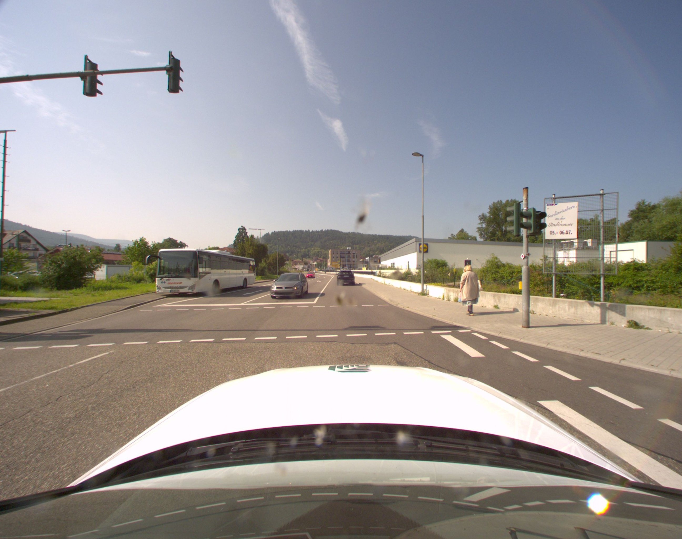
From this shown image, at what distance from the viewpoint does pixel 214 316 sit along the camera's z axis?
8800 millimetres

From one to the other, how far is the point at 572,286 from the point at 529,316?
2049 cm

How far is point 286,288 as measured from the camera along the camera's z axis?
46.0 feet

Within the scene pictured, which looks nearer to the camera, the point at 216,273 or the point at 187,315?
the point at 187,315

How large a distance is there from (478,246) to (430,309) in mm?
52854

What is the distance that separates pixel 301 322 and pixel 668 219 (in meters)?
61.5

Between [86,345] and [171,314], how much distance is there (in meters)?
3.91

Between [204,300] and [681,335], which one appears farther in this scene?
[204,300]

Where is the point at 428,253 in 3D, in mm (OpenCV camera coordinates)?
(17892, -3095, 55365)

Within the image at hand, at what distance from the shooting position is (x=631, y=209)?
53257 millimetres

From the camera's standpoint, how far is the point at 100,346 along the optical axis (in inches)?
211

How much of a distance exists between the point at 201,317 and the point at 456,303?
9.56m

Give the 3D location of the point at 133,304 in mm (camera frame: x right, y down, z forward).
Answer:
(-9770, 1645, 11729)

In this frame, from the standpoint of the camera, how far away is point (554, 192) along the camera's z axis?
8.64 metres

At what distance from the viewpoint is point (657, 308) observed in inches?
225

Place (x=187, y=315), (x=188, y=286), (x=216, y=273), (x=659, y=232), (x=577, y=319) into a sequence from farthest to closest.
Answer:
(x=659, y=232), (x=216, y=273), (x=188, y=286), (x=187, y=315), (x=577, y=319)

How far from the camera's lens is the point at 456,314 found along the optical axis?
8335mm

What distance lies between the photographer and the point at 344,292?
18272mm

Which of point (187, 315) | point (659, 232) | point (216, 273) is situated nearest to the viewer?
point (187, 315)

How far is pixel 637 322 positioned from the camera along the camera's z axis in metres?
5.98

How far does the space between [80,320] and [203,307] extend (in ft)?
12.3

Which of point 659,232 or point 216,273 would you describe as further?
point 659,232

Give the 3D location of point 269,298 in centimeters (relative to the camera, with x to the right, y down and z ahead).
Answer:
(-441, 172, 1476)
